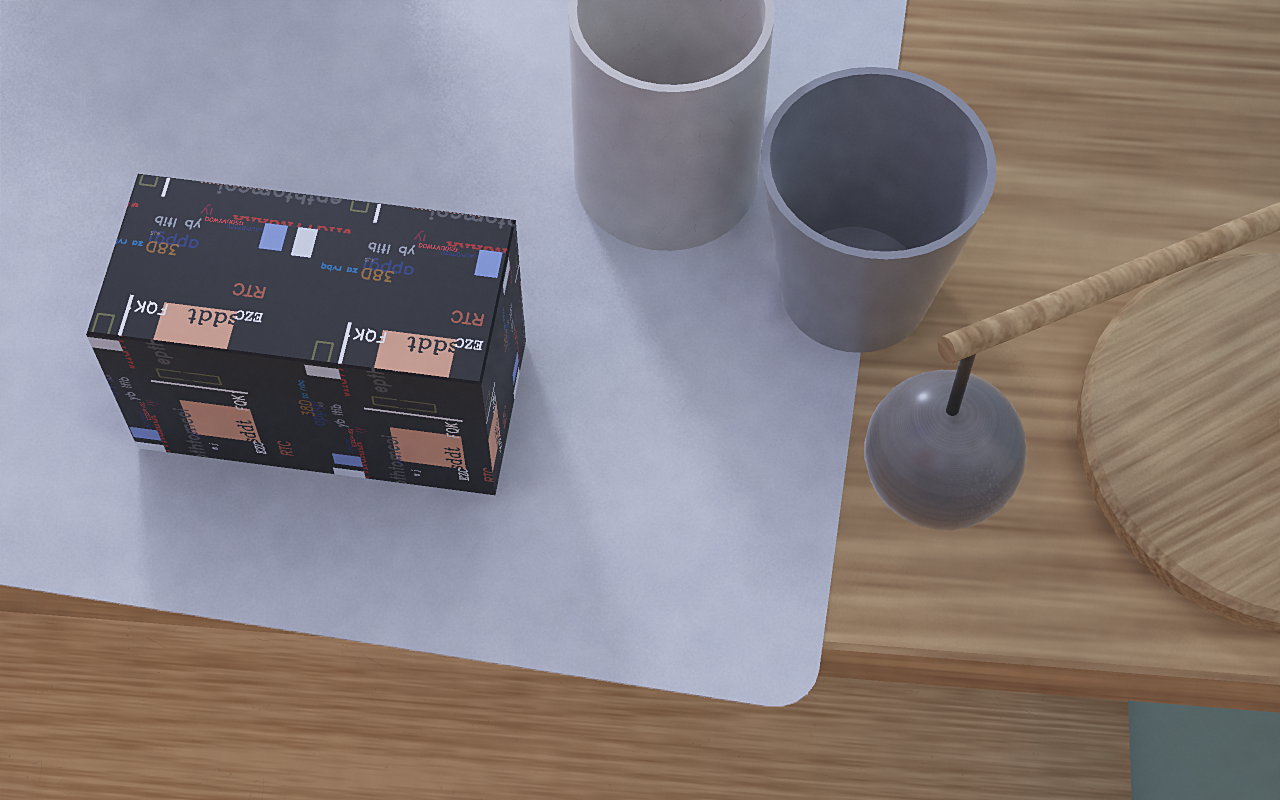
The distance from the camera to the ball at (945, 451) is 0.518 meters.
The range from the camera to the cup at (871, 195) is 0.744 meters.
In this image, the depth of the box at (313, 332) is roughly 0.646 meters.
From the camera's viewpoint, the farther of pixel (794, 364) and pixel (823, 718) is pixel (823, 718).
A string stretched from the ball at (945, 451) to the cup at (871, 195) would measure 0.243 meters.
Straight-line distance, pixel (823, 718) to the box at (313, 332): 0.959 meters.
Pixel (610, 178) lies at roughly 0.728 meters from the camera.
